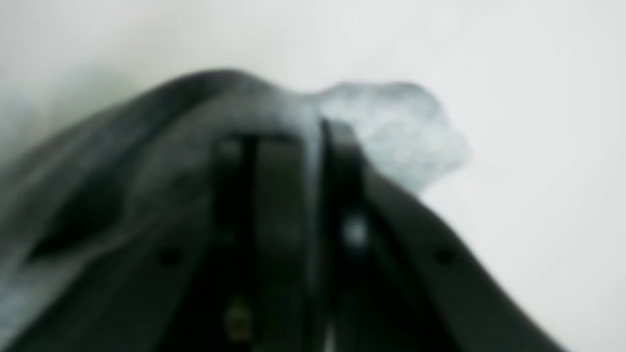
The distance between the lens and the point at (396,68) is 534 mm.
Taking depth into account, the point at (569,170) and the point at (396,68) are 181 mm apart.
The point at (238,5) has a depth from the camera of 533 mm.
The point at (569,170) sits 554 mm from the camera.
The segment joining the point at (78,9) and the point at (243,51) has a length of 155 mm.
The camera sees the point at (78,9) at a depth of 559 mm.
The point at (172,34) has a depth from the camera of 555 mm.
